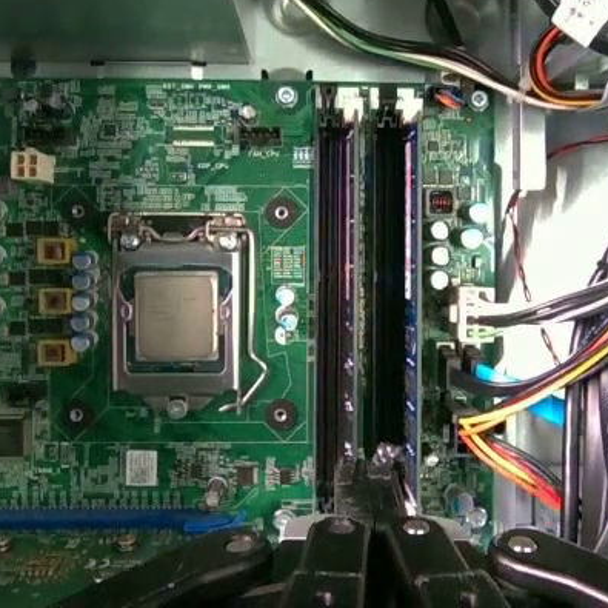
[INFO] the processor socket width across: 3.0 centimetres
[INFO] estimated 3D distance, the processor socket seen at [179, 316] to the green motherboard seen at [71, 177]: 6.5 centimetres
